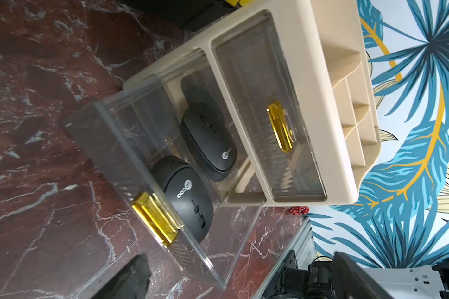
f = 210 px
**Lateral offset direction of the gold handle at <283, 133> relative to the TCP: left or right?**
Right

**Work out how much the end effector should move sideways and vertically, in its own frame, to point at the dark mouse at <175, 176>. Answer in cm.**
Left: 6.2cm, down: 3.4cm

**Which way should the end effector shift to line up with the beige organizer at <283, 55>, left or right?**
Right

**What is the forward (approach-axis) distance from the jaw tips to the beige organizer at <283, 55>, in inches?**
5.1in

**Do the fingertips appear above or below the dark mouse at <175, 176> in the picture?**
Below

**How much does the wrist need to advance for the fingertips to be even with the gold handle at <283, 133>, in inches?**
4.9in

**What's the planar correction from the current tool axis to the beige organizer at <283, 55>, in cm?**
Right: 3.7cm, up: 6.8cm

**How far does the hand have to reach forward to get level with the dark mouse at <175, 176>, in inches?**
4.3in

